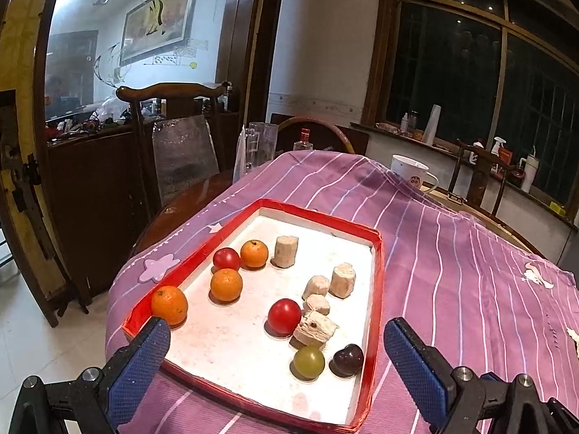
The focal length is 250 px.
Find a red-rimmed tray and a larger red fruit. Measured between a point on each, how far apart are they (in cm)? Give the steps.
Red-rimmed tray: at (224, 354), depth ≈ 20.5 cm
Larger red fruit: at (284, 316), depth ≈ 21.8 cm
Gap across the image ≈ 6.1 cm
Depth gap = 21.8 - 20.5 = 1.3 cm
Straight-line distance = √(gap across the image² + depth gap²) = √(6.1² + 1.3²) = 6.2 cm
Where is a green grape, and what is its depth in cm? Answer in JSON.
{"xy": [309, 359], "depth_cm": 18.7}
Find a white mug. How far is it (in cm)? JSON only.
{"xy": [410, 169], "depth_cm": 54.9}
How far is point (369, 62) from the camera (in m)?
1.34
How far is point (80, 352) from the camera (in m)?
0.85
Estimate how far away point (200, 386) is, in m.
0.16
